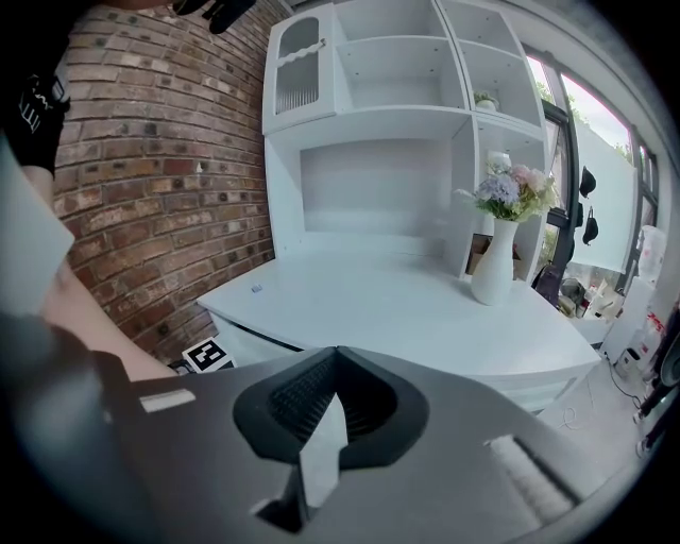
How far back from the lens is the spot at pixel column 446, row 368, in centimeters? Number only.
18.3
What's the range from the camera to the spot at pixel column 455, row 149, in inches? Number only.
17.0
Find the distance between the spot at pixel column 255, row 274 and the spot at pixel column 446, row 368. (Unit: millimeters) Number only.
564
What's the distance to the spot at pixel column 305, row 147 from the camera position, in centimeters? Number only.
64.8
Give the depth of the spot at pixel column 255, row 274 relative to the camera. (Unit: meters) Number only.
0.514
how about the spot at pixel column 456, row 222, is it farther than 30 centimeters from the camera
Yes
